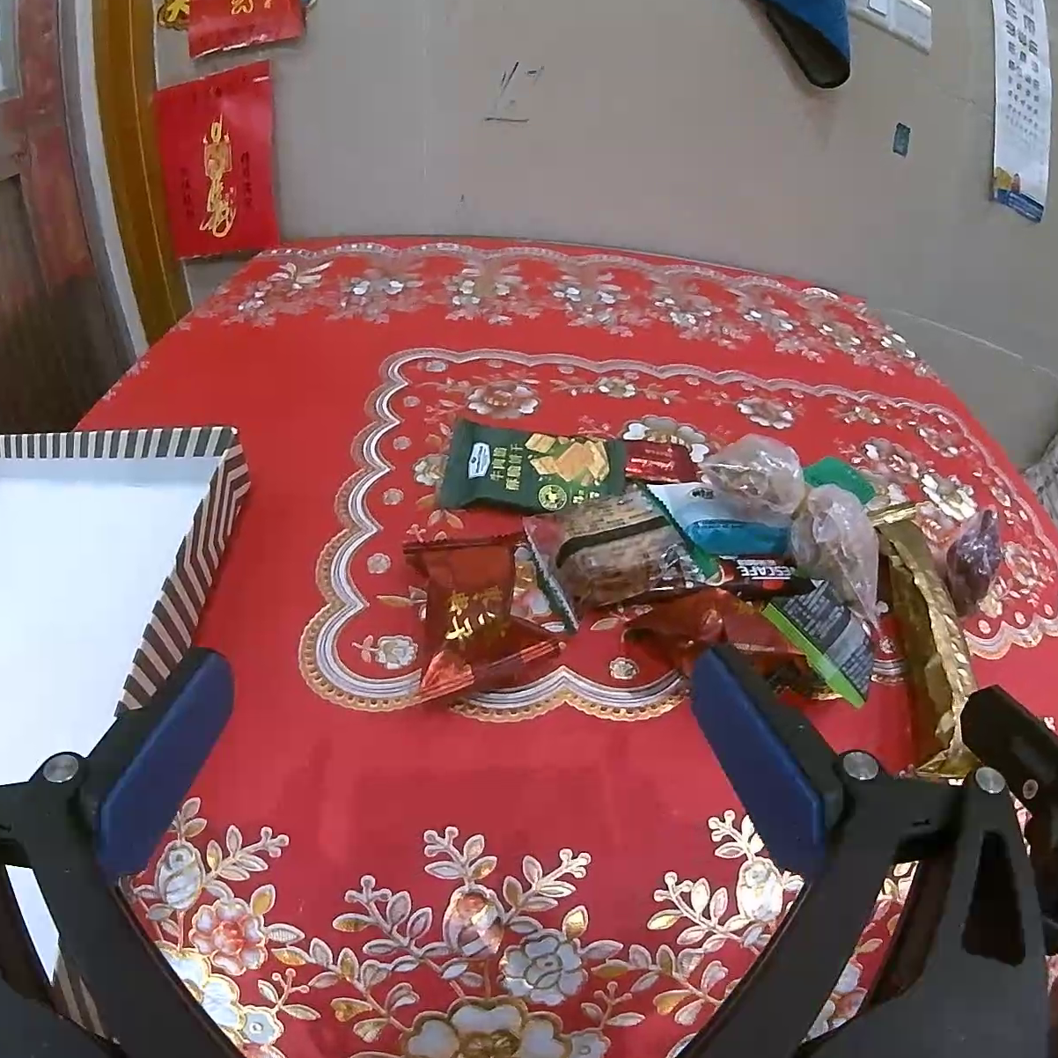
How much does the green cracker packet near <538, 473> measure along its longest side? Answer in millimeters. Roughly is fine. 95 millimeters
Any idea how far the red candy wrapper near <479, 647> is from the green cracker packet near <538, 473>? Answer in millimeters. Roughly is fine. 114 millimeters
